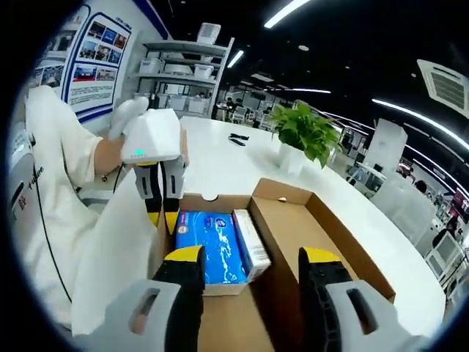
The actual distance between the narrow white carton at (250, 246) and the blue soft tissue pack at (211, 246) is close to 5.8 cm.
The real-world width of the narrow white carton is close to 3.2 cm.
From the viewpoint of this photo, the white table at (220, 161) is 62.1 cm away.
